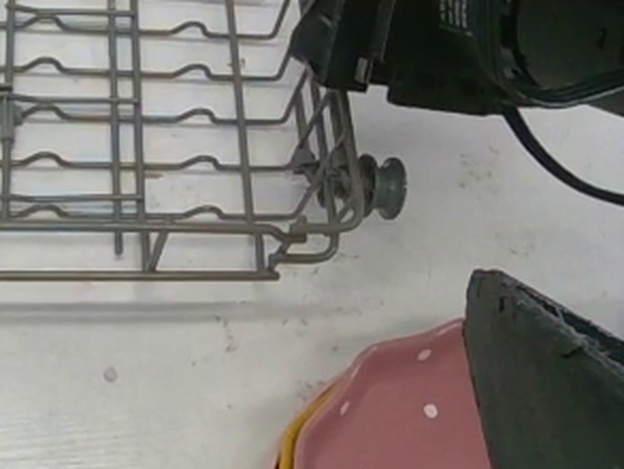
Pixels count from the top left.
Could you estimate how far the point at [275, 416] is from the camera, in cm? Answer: 45.1 centimeters
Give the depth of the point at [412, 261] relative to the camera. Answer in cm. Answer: 50.9 centimeters
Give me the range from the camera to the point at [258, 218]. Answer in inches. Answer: 19.1 inches
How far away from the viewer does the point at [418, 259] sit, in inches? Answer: 20.1 inches
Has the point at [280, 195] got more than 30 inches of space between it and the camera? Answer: nope
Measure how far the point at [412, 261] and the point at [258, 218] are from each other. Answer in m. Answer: 0.088 meters
